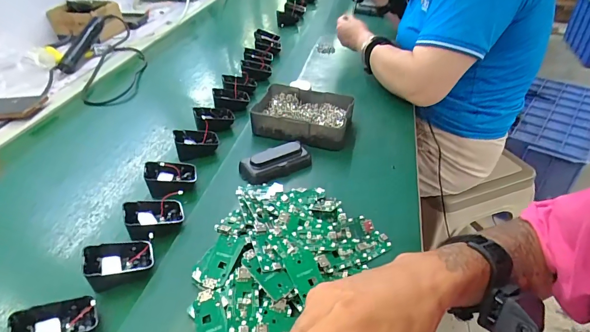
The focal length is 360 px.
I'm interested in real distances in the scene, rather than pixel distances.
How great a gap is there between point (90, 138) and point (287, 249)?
1.709 ft

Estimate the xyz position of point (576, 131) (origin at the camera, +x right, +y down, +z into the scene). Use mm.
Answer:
(1029, -124, 1320)

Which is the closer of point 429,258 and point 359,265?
point 429,258

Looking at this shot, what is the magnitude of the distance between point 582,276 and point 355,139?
37.3 cm

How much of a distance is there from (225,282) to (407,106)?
1.670 feet

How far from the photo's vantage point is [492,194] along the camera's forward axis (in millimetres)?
908

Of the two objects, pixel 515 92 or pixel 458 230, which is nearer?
pixel 515 92

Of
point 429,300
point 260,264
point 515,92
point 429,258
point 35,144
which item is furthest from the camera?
point 515,92

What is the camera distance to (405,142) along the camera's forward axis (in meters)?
0.610

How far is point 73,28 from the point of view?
100.2cm

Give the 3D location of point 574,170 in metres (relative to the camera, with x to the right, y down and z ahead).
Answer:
(0.952, 0.015, 1.230)

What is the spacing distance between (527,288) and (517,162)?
728mm

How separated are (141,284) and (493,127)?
737 mm

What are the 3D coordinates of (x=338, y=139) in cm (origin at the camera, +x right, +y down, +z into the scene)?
(7.1, -4.2, 58.4)

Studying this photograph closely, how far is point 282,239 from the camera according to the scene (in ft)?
1.334

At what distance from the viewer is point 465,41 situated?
0.641 m

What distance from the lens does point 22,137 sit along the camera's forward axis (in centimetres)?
68.7

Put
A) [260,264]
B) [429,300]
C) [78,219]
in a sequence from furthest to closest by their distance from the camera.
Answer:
[78,219] > [260,264] > [429,300]

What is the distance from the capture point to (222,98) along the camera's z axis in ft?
2.237

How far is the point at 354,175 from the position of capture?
551 mm

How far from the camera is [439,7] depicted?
648mm

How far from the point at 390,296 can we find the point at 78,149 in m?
0.662
